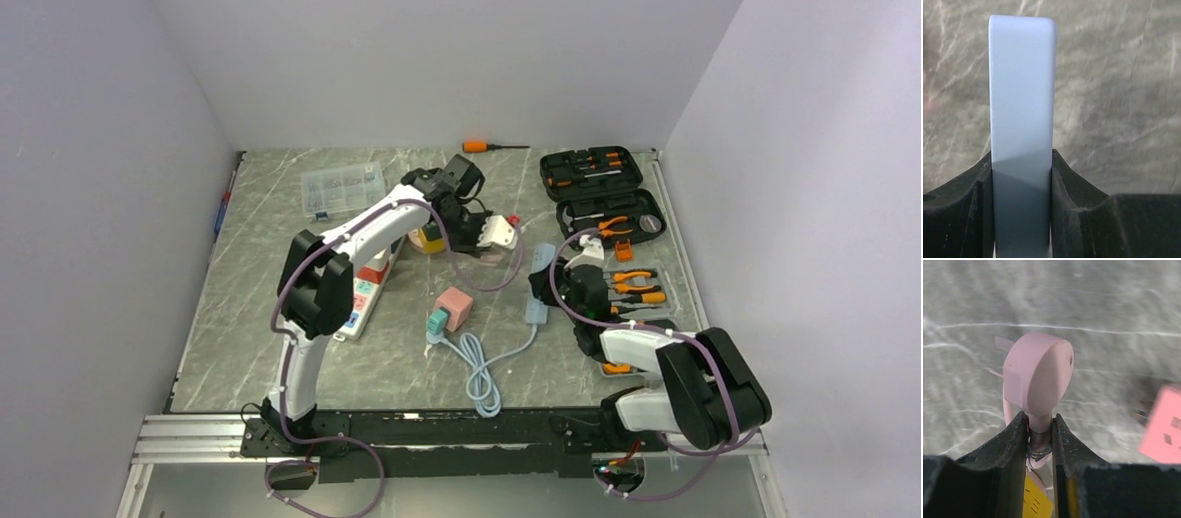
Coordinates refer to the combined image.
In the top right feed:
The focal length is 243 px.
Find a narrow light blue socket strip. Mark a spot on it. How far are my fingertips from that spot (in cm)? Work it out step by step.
Where the fingertips would meet: pixel (1025, 153), depth ≈ 14.9 cm
Narrow light blue socket strip: pixel (1023, 85), depth ≈ 9.6 cm
Ahead = object depth - fingertip depth = 9.6 - 14.9 = -5.3 cm
Right of the fingertips ≈ 0.1 cm
Down from the fingertips ≈ -3.4 cm
Distance = √(ahead² + right² + down²) = √((-5.3)² + 0.1² + (-3.4)²) = 6.3 cm
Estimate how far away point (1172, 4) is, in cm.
17.5
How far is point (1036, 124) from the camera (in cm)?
10.1
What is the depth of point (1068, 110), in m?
0.196
